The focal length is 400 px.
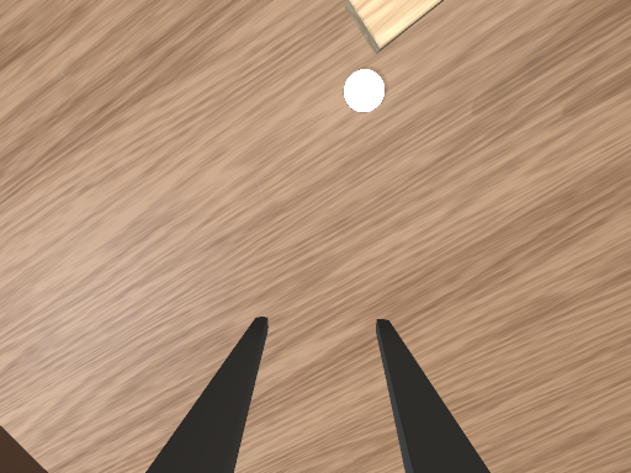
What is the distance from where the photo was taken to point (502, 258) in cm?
21.6

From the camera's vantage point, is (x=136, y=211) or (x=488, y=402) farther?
(x=488, y=402)

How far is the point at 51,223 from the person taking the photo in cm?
21.9

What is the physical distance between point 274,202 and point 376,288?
75 millimetres

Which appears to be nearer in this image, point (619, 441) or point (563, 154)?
point (563, 154)

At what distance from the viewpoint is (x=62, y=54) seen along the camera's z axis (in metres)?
0.193

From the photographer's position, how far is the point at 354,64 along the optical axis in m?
0.190

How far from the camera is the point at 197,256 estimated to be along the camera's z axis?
0.221 metres

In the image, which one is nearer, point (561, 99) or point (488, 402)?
point (561, 99)

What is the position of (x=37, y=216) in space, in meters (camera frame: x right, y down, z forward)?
(-0.152, -0.011, 0.218)

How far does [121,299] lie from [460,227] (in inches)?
7.70

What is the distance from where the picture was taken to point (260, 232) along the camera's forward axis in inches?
8.51

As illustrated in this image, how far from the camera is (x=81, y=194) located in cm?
21.3

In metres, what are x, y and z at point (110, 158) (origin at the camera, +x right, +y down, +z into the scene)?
(-0.107, -0.041, 0.207)

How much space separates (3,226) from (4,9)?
0.360 feet

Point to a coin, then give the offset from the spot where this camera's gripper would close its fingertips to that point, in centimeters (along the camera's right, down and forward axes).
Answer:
[364, 90], offset (2.1, -9.8, 6.7)

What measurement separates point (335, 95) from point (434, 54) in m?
0.050

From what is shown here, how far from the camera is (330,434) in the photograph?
254mm
